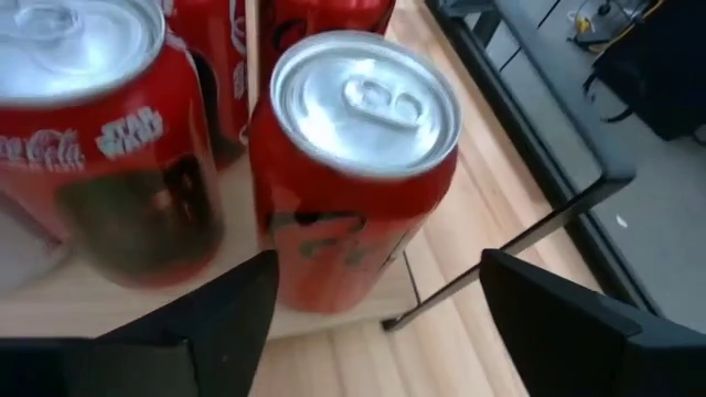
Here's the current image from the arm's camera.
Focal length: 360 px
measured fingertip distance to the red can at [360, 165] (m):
0.03
